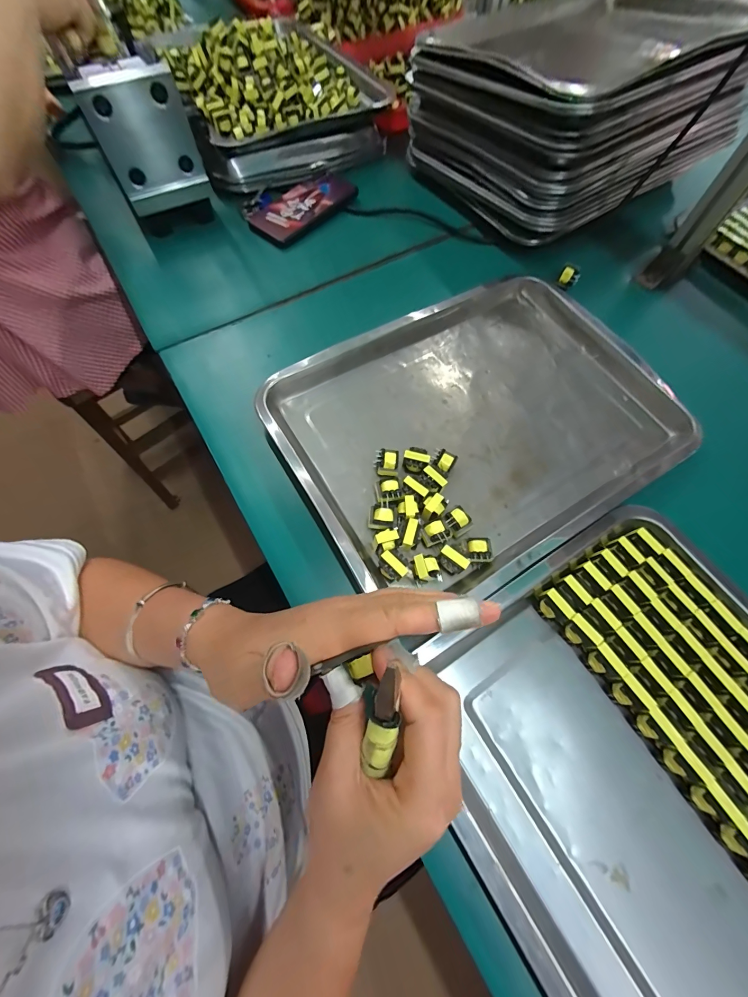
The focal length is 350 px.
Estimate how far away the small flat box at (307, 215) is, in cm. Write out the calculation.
Endpoints: (259, 235), (351, 183)
Real span ≈ 14.4 cm
Apparent span = √((351 - 259)² + (235 - 183)²) = 106 px
Distance from the camera = focal length × real span / apparent span = 350 × 14.4 / 106 = 47.5 cm
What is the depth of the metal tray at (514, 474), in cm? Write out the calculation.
Endpoints: (333, 546), (645, 362)
Real span ≈ 37.2 cm
Apparent span = √((645 - 333)² + (546 - 362)²) = 362 px
Distance from the camera = focal length × real span / apparent span = 350 × 37.2 / 362 = 36.0 cm
